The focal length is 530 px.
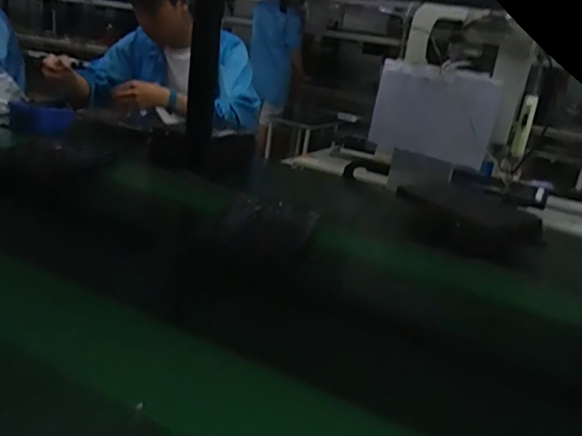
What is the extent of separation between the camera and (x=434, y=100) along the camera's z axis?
126.3 cm

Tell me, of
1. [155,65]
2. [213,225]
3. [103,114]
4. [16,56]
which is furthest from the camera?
[16,56]

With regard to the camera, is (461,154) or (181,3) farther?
(181,3)

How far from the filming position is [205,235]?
2.913 ft

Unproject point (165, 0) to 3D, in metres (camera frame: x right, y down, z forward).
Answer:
(-0.361, -0.627, 1.525)

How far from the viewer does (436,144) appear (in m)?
1.299

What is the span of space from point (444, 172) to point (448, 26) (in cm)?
35.9

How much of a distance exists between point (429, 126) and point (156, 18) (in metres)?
0.887

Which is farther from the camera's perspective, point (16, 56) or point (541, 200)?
point (16, 56)

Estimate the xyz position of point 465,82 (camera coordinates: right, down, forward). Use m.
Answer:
(0.401, -0.310, 1.216)

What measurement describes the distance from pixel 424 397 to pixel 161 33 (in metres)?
1.368

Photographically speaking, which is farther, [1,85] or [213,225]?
[1,85]

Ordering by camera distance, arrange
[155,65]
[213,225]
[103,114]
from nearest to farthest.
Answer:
[213,225] → [103,114] → [155,65]

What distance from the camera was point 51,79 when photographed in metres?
1.490

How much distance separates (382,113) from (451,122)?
0.564 ft

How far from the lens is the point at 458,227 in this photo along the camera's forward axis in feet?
3.142

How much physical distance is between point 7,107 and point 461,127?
4.154ft

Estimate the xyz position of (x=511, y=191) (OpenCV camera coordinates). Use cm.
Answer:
(54.1, -6.5, 129.6)

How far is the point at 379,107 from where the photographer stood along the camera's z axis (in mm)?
1335

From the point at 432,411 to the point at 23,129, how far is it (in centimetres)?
121.0

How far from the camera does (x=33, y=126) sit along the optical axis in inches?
54.61

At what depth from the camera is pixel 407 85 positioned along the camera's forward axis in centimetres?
127.9

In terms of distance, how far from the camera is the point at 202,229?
35.00 inches
